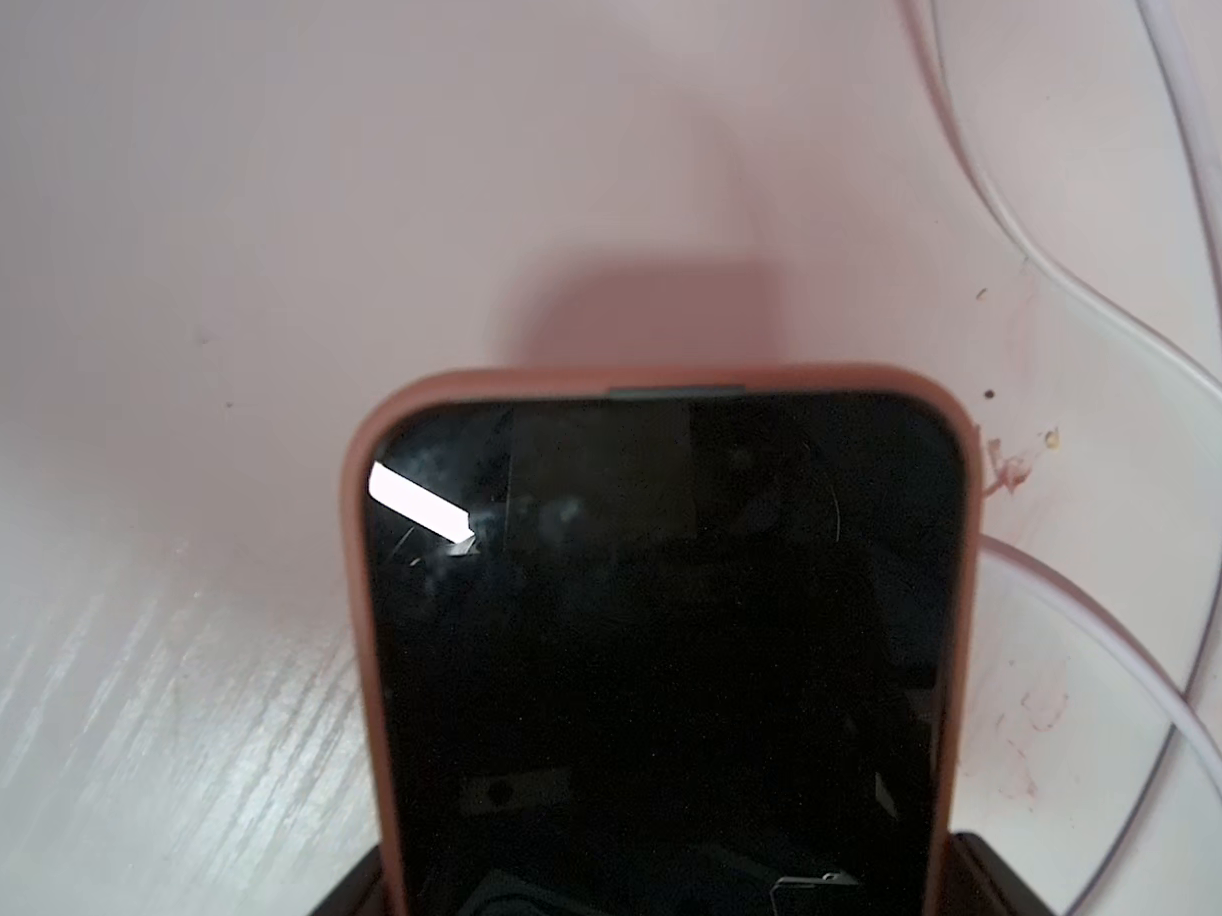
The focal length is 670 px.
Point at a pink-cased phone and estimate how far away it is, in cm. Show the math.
Position in the image: (658, 620)
Endpoints: (366, 729), (960, 729)
Apparent size = 960 − 366 = 594 px
True size ≈ 7.0 cm
Depth = focal length × true size / apparent size = 670 × 7.0 / 594 = 7.9 cm
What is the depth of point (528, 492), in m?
0.073
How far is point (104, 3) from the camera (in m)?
0.107
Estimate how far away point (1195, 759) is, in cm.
14.7
